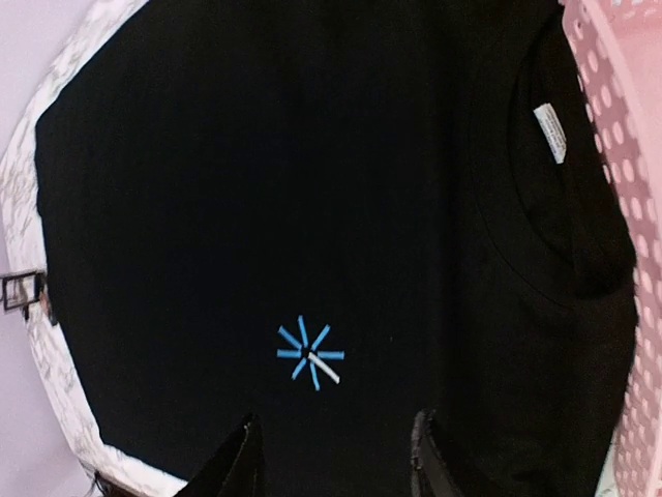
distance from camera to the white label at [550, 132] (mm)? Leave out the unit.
146
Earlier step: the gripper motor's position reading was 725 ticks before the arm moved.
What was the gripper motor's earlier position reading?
The gripper motor's earlier reading was 725 ticks.
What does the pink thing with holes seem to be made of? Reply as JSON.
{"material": "plastic"}
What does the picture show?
A black shirt with a small blue and white starburst logo lies spread out beside a pink perforated container, with dark gripper tips at the bottom edge.
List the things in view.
A black shirt, a pink container with holes, a whitish surface, a small dark metallic-looking item at the left, and gripper tips.
